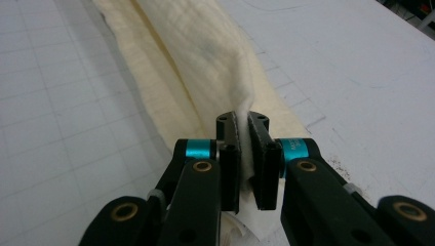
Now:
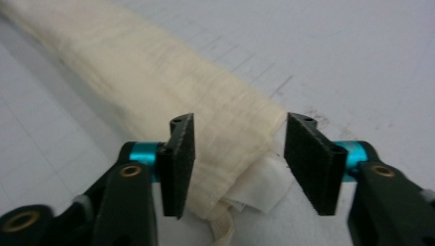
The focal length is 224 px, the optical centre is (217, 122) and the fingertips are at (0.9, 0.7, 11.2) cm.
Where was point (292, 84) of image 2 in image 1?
[323, 126]
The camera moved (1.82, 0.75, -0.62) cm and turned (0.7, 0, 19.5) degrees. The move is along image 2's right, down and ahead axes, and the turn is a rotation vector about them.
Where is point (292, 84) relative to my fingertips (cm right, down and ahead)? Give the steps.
Match in image 1: (323, 126)
Lens distortion: small
Without the rotation = (323, 126) rotated by (-0.7, 0, -19.5) degrees = (319, 93)
Shift in x = 319 − 292 = 27 px
Pixels from centre = 319 − 217 = 102 px
Depth = (focal length × move right − pixels from centre × move ahead) / shift = (224 × 1.82 − 102 × (-0.62)) / 27 = (407.68 − (-63.24)) / 27 = 470.92 / 27 = 17.4 cm
Right of the camera = (x − centre x) × depth / focal length = (292 − 217) × 17.4 / 224 = 5.8 cm
Down from the camera = (y − centre y) × depth / focal length = (84 − 122) × 17.4 / 224 = -3.0 cm
From the fingertips = (right, down, depth) − fingertips = (5.8, -3.0, 17.4) − (0.9, 0.7, 11.2) = (4.9, -3.7, 6.2) cm
Between the fingers? no
